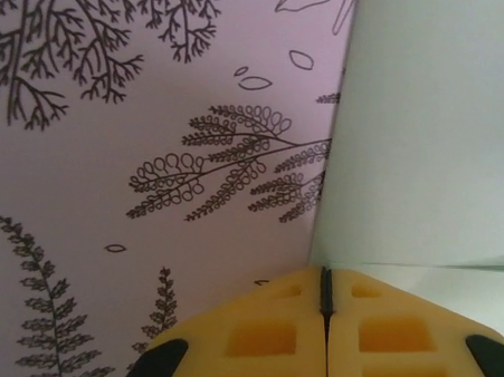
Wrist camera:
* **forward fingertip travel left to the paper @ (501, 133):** 25 mm
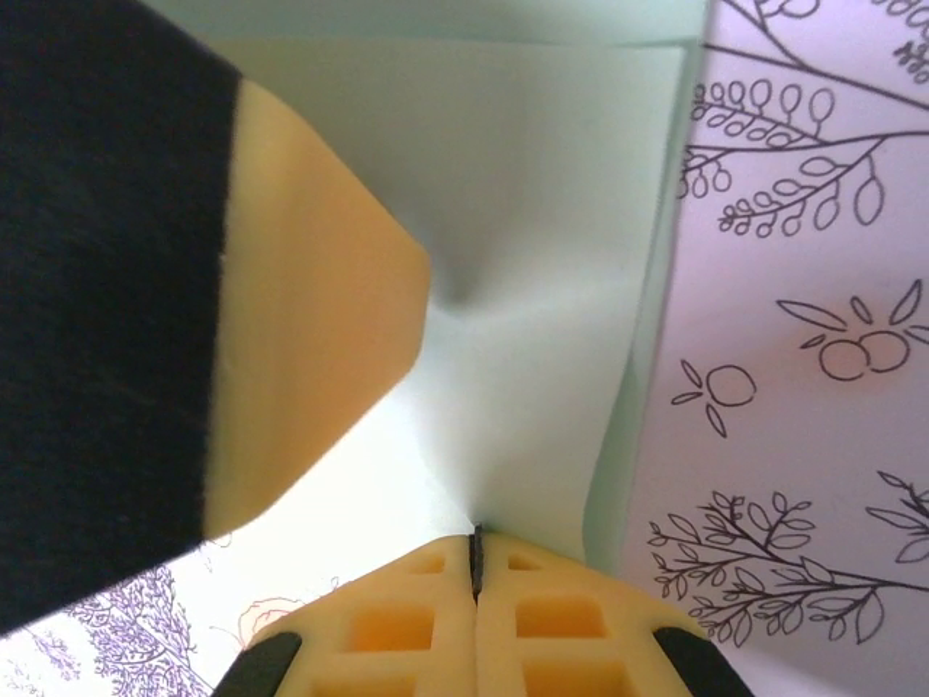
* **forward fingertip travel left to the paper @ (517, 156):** 11 mm
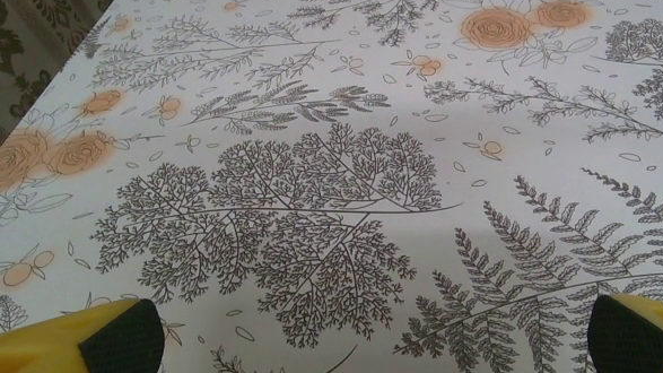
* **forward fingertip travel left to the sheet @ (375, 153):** 122 mm
